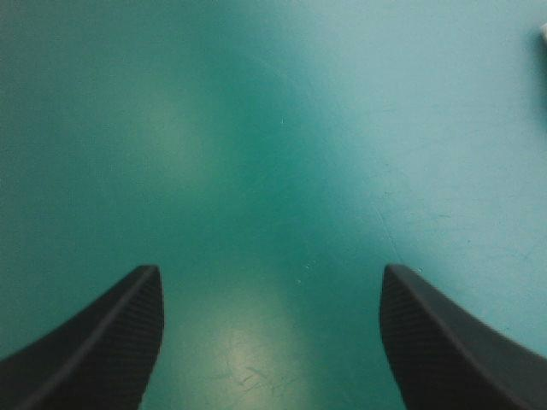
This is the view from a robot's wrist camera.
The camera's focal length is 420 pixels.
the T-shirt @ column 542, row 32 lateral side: Right.
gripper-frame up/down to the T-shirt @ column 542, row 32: 6.5 centimetres up.
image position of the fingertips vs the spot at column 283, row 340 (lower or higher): Higher.
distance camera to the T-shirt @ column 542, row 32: 32.2 centimetres.
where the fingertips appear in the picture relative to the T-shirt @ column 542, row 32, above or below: Below.
